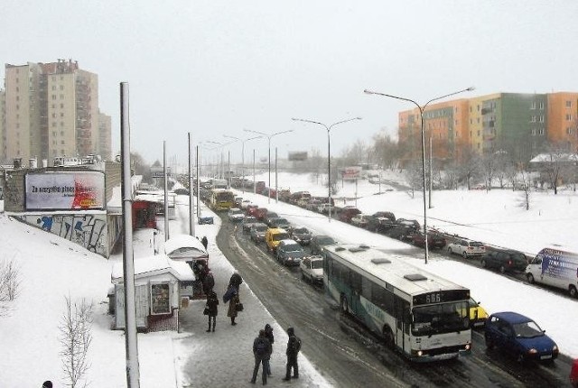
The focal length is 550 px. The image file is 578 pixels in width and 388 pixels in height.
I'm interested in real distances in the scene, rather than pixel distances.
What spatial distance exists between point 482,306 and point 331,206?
40.9 meters

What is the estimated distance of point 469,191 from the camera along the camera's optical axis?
194 feet

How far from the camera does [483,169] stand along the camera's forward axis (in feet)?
249

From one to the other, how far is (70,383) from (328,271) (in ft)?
42.2

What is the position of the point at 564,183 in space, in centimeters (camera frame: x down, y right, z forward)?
(-131, 3481, 6944)

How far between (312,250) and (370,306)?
16503mm

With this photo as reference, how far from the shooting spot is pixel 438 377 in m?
15.2

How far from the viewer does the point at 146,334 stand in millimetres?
18859

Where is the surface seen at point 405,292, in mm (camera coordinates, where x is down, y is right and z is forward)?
(2887, 3414, 16016)

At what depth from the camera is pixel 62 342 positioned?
15.5 meters

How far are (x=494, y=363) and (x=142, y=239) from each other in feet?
92.0

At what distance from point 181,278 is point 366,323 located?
6.68 metres

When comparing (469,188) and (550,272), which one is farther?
(469,188)

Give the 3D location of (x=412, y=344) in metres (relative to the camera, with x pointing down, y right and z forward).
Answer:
(4.31, 3.54, 15.73)

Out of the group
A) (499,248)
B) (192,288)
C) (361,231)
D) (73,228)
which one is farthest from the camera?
(361,231)

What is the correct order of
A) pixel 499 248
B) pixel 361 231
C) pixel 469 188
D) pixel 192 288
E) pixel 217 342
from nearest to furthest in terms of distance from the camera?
pixel 217 342 < pixel 192 288 < pixel 499 248 < pixel 361 231 < pixel 469 188

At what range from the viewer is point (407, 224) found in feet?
147

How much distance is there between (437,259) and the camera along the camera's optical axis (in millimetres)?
33031

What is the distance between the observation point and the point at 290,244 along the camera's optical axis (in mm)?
33750

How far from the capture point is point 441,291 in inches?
628

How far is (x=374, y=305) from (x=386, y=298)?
122 cm

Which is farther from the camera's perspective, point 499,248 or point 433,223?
point 433,223

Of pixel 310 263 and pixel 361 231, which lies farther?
pixel 361 231
